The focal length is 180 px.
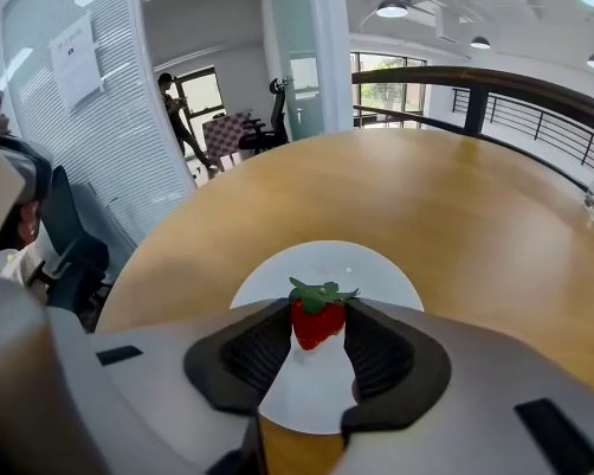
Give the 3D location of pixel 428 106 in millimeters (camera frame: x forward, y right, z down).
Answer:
(3607, 3918, -3878)

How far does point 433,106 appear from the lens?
3.571 m

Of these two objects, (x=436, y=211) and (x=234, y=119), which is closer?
(x=436, y=211)

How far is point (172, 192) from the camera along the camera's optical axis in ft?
3.326

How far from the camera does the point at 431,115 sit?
12.370 ft

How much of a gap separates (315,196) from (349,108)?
3.173 feet

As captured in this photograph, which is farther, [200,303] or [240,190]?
[240,190]

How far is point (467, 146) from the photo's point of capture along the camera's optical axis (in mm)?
314

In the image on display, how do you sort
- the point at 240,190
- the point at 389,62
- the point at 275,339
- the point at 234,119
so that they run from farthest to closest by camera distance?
the point at 389,62, the point at 234,119, the point at 240,190, the point at 275,339

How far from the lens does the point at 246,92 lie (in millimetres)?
2955

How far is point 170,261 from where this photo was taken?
9.08 inches

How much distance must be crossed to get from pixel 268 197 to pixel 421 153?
0.353 metres

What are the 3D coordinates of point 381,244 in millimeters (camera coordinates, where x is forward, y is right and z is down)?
(179, 90, 9)

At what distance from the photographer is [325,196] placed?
0.263 meters

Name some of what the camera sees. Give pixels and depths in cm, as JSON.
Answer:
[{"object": "small red strawberry", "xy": [316, 320], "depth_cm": 10.6}]

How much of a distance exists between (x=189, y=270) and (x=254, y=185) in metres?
0.198

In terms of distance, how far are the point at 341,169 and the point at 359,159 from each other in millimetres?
63

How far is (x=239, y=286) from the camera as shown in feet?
0.599
